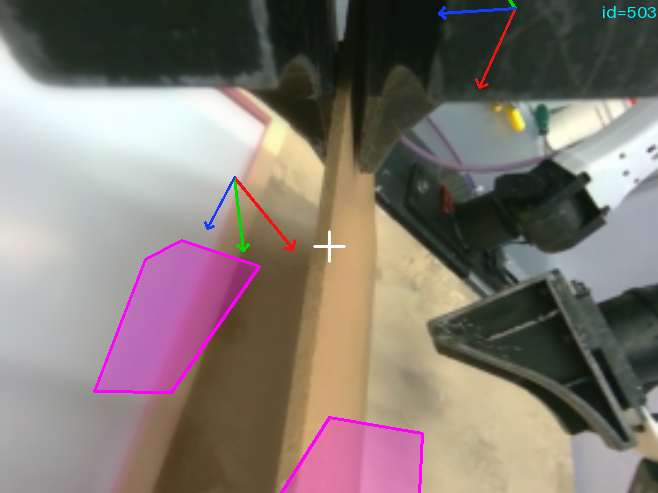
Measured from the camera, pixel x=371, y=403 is thirty-five centimetres away.
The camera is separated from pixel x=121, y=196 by twenty-six centimetres.
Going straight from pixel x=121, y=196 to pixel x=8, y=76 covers eight centimetres.
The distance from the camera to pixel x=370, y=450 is thirty-three centimetres.
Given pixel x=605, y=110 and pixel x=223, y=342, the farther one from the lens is pixel x=605, y=110.
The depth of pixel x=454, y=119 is sixty-four centimetres.
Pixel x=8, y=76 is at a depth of twenty-four centimetres.
